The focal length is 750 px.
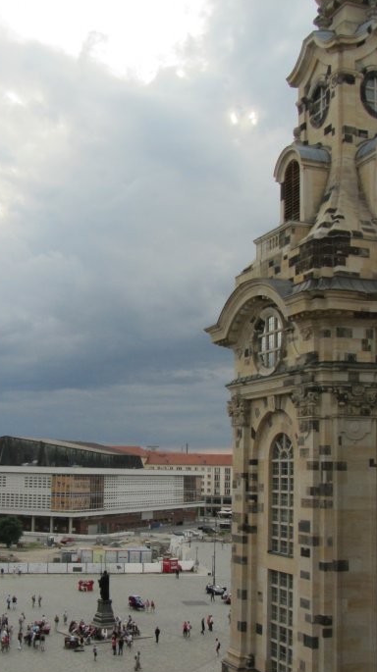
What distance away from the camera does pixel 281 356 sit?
85.3 feet

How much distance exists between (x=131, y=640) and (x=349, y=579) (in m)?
32.8

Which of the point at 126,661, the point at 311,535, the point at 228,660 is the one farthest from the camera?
the point at 126,661

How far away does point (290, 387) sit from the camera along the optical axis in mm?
25002

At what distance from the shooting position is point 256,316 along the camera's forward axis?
92.6 feet

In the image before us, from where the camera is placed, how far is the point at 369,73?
2767cm

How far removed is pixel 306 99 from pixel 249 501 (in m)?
15.3

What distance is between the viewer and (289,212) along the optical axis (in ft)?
94.9

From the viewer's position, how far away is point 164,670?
147 feet

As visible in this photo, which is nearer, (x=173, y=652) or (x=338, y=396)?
(x=338, y=396)

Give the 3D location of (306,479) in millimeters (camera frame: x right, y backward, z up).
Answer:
(3679, -23311, -4467)

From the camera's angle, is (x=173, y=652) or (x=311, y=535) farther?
(x=173, y=652)

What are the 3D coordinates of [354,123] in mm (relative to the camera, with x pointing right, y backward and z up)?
(5825, -27214, 7442)

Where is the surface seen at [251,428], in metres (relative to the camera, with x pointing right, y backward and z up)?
(2.38, -28.25, -3.48)

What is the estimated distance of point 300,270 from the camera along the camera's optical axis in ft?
83.2

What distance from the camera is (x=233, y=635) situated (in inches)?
1074

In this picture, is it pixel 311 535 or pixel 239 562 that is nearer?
pixel 311 535

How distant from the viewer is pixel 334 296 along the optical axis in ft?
76.9

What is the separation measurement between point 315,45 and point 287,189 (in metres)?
5.23

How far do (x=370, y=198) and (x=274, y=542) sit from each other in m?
12.4

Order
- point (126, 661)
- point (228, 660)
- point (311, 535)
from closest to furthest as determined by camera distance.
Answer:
point (311, 535) → point (228, 660) → point (126, 661)

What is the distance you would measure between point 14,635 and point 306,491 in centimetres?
3791

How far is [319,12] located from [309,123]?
433 centimetres
